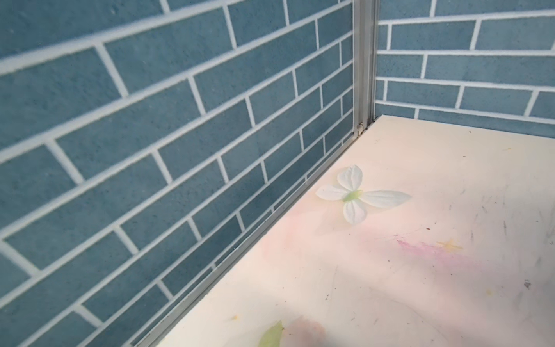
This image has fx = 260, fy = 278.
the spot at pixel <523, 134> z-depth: 37.1 centimeters
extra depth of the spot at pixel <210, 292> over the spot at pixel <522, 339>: 9.7 centimeters
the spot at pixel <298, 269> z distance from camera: 26.7 centimeters
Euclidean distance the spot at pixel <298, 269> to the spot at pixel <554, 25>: 42.0 centimeters
